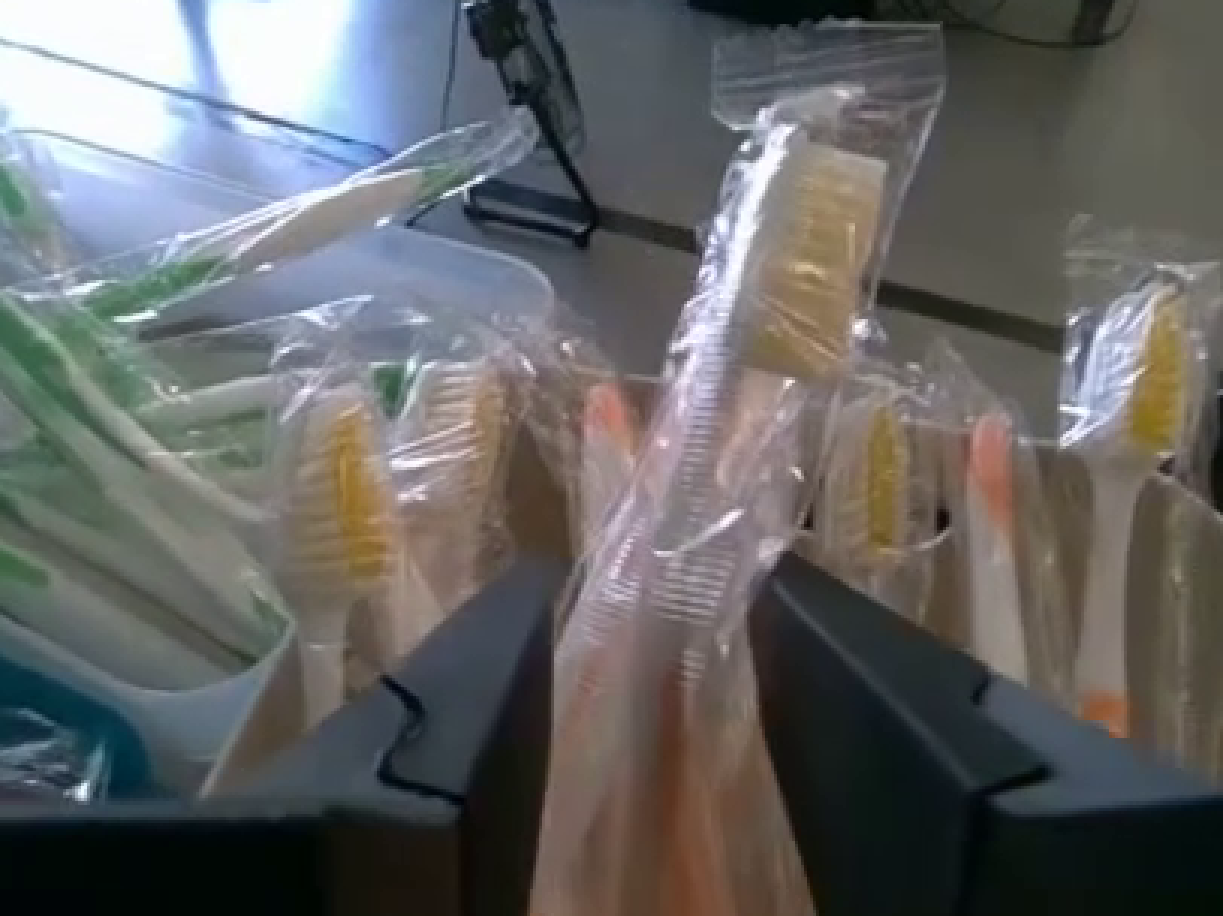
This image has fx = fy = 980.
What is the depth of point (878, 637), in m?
0.08
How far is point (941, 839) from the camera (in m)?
0.06
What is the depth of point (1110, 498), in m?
0.15
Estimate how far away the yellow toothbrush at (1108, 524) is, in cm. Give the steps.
Physical span ≈ 6.4 cm
Opposite edges: (1075, 687), (1158, 280)
Span in the image = √((1158 - 1075)² + (687 - 280)²) = 415 px
Distance = focal length × physical span / span in the image = 980 × 6.4 / 415 = 15.1 cm
